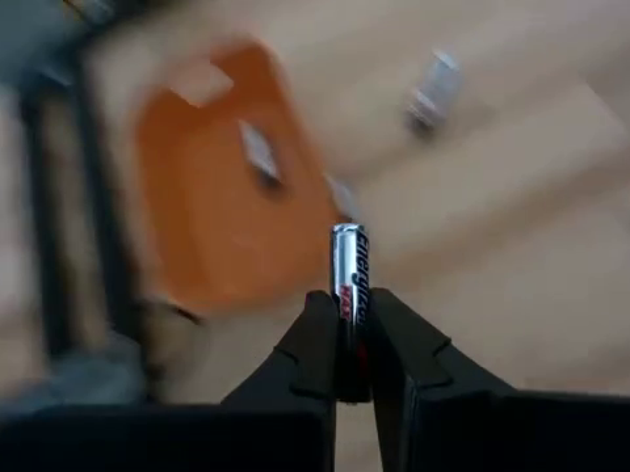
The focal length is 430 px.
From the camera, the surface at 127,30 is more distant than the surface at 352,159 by 103 mm.
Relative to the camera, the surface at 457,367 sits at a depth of 67 mm.
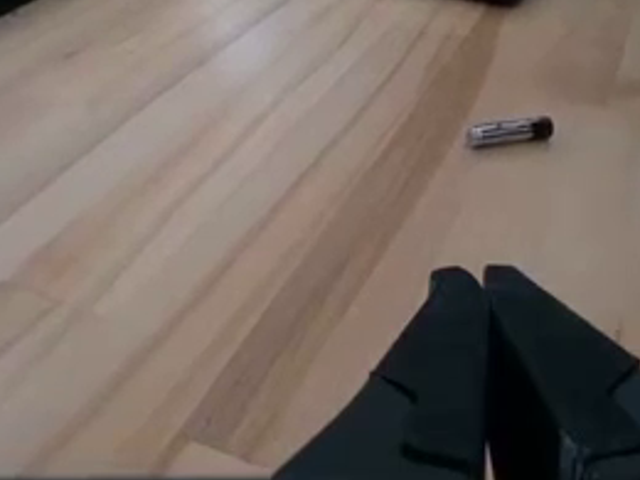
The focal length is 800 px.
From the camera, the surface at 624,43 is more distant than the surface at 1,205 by 140 mm.
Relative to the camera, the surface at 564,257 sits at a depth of 314 mm.
